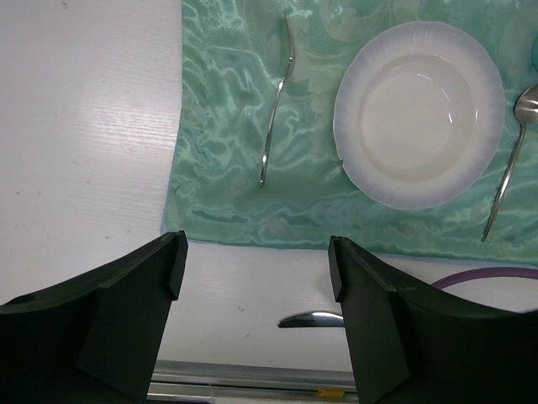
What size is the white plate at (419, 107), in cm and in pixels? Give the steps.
Real span ≈ 20.6 cm
Opposite edges: (419, 22), (419, 208)
Apparent span = 208 - 22 = 186 px
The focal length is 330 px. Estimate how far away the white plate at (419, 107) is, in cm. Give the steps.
Depth = focal length × real span / apparent span = 330 × 20.6 / 186 = 36.5 cm
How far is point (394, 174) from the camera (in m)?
0.400
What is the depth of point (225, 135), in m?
0.383
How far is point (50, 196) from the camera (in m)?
0.380
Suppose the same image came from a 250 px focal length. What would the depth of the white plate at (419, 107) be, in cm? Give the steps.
Depth = focal length × real span / apparent span = 250 × 20.6 / 186 = 27.7 cm
